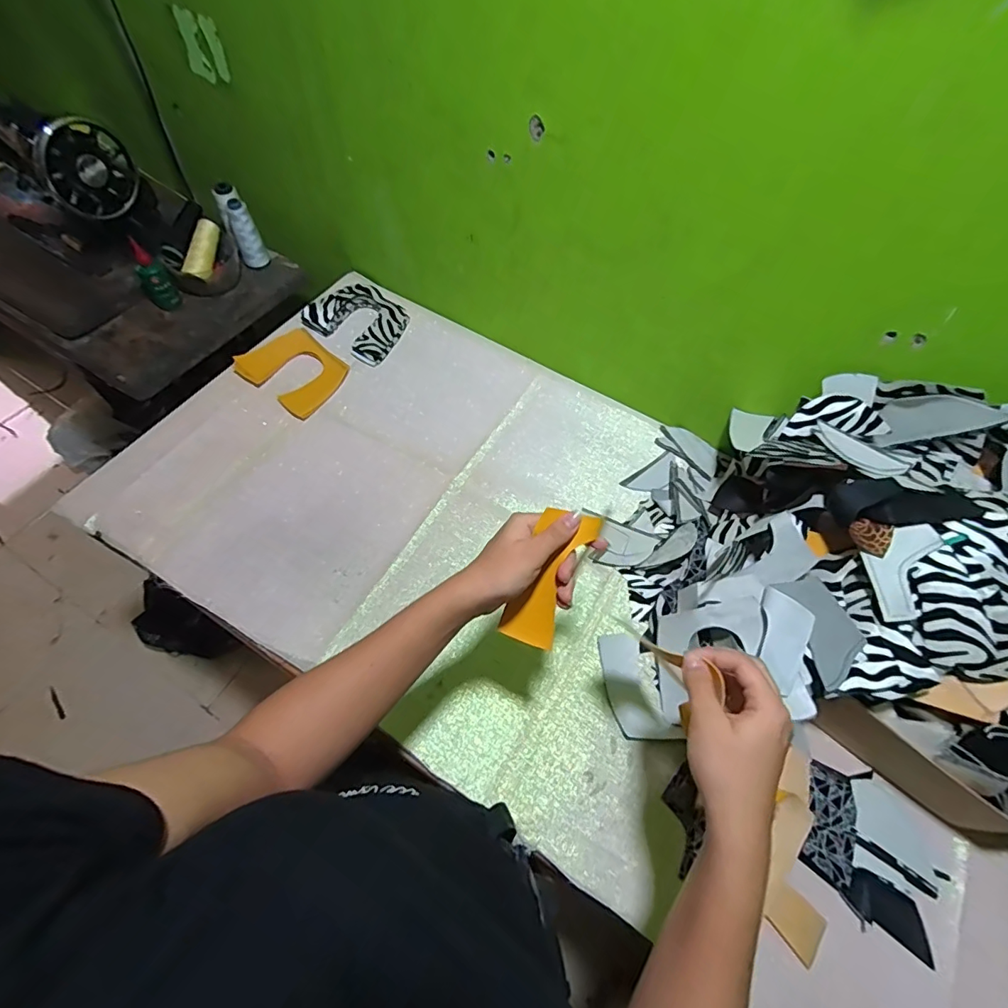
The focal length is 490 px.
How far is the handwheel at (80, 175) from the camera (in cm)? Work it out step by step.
Edge pixels: (36, 168), (138, 169)
True size ≈ 16.0 cm
Size in pixels = sqrt((138 - 36)^2 + (169 - 168)^2) = 102 px
Depth = focal length * true size / size in pixels = 490 * 16.0 / 102 = 76.9 cm
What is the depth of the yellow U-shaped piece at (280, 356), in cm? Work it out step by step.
Edge pixels: (235, 356), (309, 416)
True size ≈ 15.3 cm
Size in pixels = sqrt((309 - 235)^2 + (416 - 356)^2) = 95 px
Depth = focal length * true size / size in pixels = 490 * 15.3 / 95 = 78.9 cm
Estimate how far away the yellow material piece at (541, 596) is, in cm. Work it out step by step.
Edge pixels: (584, 514), (527, 645)
True size ≈ 12.2 cm
Size in pixels = sqrt((584 - 527)^2 + (645 - 514)^2) = 143 px
Depth = focal length * true size / size in pixels = 490 * 12.2 / 143 = 41.8 cm
